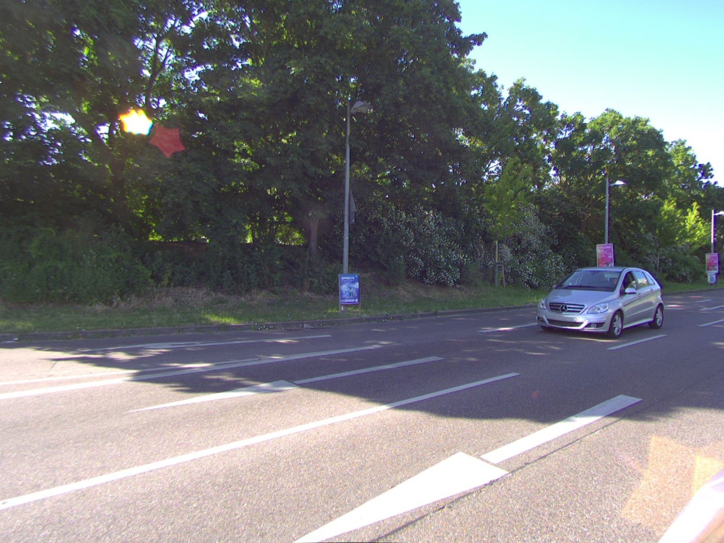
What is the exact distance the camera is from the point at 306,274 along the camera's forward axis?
1584 centimetres

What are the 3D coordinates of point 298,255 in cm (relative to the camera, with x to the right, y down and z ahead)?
(-250, -61, 1757)

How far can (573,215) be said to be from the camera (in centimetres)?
3269

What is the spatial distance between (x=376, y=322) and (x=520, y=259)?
54.2 ft

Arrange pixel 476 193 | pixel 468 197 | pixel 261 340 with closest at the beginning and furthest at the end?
1. pixel 261 340
2. pixel 468 197
3. pixel 476 193

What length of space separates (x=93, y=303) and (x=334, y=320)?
6.38m

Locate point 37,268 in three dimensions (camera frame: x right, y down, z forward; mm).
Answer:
(-8510, -71, 11630)

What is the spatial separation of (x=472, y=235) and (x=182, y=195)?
15.2m

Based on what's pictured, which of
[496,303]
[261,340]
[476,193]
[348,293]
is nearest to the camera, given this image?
[261,340]

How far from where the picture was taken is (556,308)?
1069cm

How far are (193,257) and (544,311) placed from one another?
37.0 feet

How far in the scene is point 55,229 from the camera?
14054 millimetres

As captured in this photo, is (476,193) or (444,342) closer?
(444,342)

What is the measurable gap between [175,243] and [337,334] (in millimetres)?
9032

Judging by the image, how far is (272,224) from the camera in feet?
61.7

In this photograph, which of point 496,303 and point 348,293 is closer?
point 348,293

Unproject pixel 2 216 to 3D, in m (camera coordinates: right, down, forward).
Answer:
(-10.61, -1.54, 13.04)

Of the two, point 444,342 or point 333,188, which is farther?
point 333,188

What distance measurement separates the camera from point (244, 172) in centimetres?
1298

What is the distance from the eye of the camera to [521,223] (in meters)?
26.5

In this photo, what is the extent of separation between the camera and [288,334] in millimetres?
10227

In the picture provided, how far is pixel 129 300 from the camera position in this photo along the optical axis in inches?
480

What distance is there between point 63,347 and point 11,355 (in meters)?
0.84
